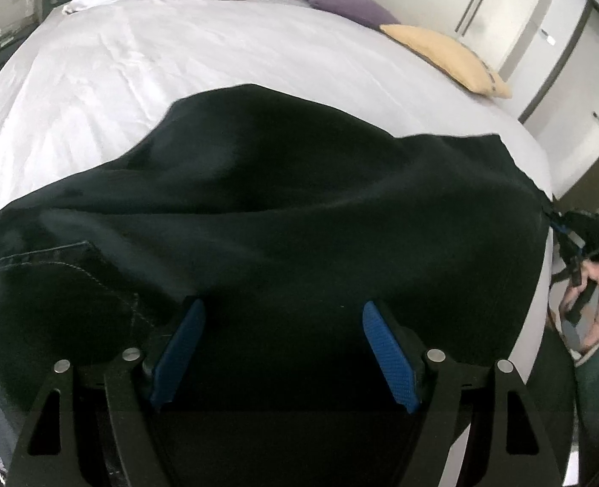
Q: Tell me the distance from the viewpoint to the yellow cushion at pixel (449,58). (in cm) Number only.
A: 57.0
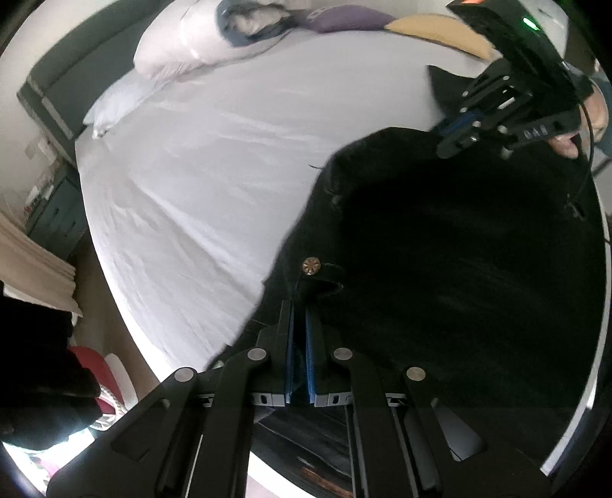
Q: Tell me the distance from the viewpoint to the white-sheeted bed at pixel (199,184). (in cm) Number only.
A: 43.7
